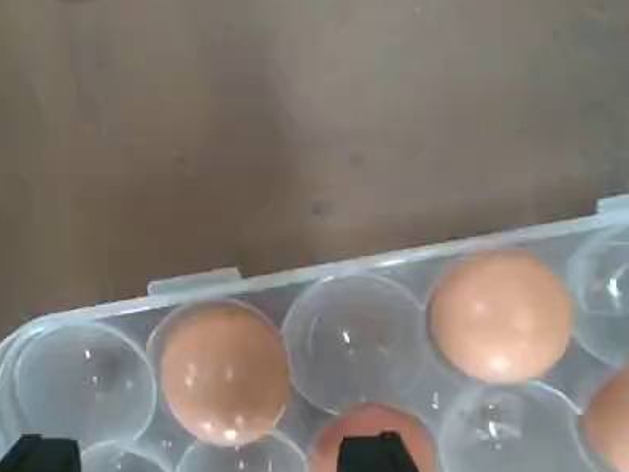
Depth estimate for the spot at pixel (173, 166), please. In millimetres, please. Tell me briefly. 220 mm, roughly.
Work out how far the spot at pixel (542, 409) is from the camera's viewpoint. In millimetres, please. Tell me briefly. Around 222 mm.
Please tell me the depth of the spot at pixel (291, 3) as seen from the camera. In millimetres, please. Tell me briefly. 213 mm, roughly.
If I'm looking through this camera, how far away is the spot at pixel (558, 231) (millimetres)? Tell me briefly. It's 201 mm away.
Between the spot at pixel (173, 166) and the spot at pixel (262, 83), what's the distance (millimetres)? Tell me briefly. approx 43 mm
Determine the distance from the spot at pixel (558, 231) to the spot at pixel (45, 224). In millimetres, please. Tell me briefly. Looks like 178 mm.
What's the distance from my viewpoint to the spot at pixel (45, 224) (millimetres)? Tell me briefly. It's about 221 mm away.
